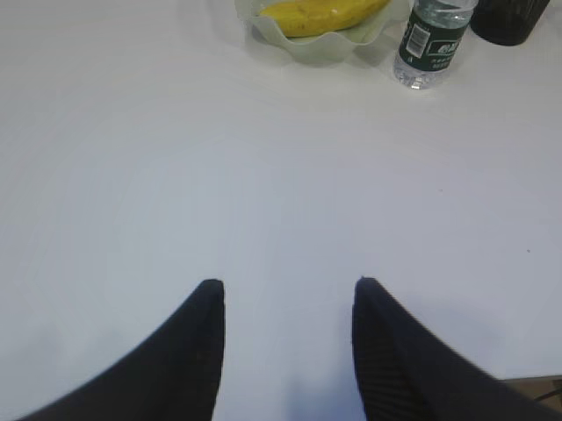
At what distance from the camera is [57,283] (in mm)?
342

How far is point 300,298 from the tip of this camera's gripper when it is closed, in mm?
237

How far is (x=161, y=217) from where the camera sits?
0.384 meters

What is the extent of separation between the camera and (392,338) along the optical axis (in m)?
0.086

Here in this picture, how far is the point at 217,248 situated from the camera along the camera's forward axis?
0.371m

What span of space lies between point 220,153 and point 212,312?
1.111 ft

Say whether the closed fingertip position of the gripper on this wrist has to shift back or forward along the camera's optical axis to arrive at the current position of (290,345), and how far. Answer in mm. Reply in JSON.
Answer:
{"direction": "forward", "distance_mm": 209}

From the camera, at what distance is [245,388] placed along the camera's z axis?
310 millimetres

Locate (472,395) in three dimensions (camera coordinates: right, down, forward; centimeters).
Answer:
(2.9, 3.1, 6.7)

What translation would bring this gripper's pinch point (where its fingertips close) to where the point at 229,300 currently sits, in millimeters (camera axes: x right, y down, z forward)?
(-43, 52, 225)

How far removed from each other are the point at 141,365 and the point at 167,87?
438 millimetres

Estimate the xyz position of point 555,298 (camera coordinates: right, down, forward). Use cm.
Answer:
(23.3, 8.7, 37.1)

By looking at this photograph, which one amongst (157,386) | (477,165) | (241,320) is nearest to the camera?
(157,386)

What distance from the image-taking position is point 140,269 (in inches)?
13.96

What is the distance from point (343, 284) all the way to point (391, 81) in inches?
10.59

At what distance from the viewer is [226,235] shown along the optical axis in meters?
0.379

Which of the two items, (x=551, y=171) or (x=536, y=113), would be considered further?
(x=536, y=113)

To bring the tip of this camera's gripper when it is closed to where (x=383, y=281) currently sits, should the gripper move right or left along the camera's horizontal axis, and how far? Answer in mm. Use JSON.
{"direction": "right", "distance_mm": 84}

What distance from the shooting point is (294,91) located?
48.9 centimetres

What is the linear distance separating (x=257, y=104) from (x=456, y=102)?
0.749 feet

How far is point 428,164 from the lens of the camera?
1.455 ft

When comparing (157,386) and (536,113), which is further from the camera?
(536,113)

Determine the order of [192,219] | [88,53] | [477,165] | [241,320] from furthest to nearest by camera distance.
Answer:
[88,53] → [477,165] → [192,219] → [241,320]

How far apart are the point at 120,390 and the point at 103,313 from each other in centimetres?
29.1

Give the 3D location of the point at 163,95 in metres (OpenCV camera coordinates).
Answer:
(-0.127, -0.110, 0.470)

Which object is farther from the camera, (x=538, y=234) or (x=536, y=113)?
(x=536, y=113)

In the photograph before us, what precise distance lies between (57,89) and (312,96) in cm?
27.3
